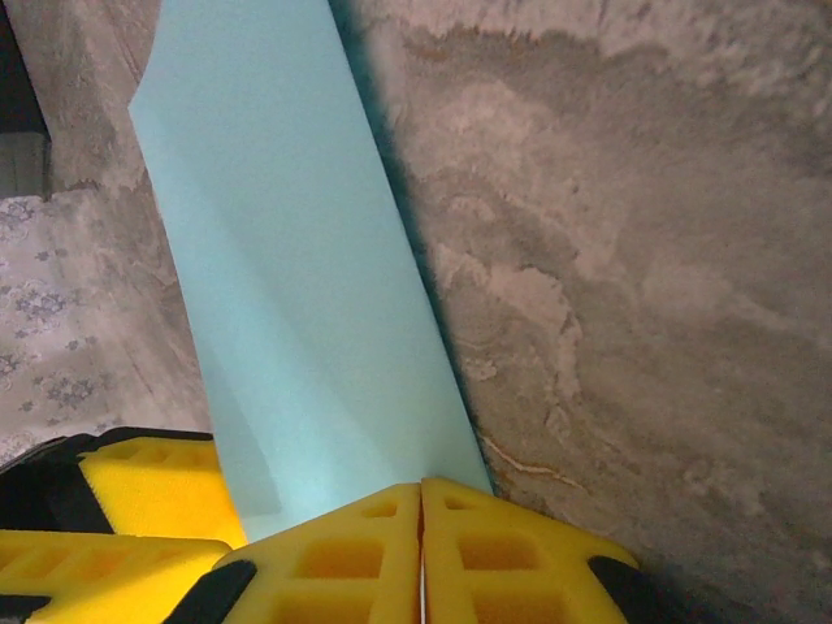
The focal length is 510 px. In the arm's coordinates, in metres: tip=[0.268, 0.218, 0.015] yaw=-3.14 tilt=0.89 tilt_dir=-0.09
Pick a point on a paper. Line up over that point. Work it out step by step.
Paper: at (333, 395)
Where the gripper would land: (438, 495)
Gap right in the picture ≈ -0.027 m
Gap up in the picture ≈ 0.012 m
Picture right, in the arm's axes = (cos(yaw), sin(yaw)) = (cos(-3.14), sin(-3.14)) = (-1.000, -0.002)
Picture up, in the arm's axes = (-sin(yaw), cos(yaw)) = (0.002, -1.000)
Move = gap right * picture right + gap up * picture up = -0.027 * (-1.000, -0.002) + 0.012 * (0.002, -1.000) = (0.027, -0.012) m
New position = tip + move = (0.268, 0.218) + (0.027, -0.012) = (0.295, 0.206) m
Length of the move = sqrt(0.027^2 + (-0.012)^2) = 0.030 m
Lined up to begin with (within 0.02 m)? 0.030 >= 0.02, so no
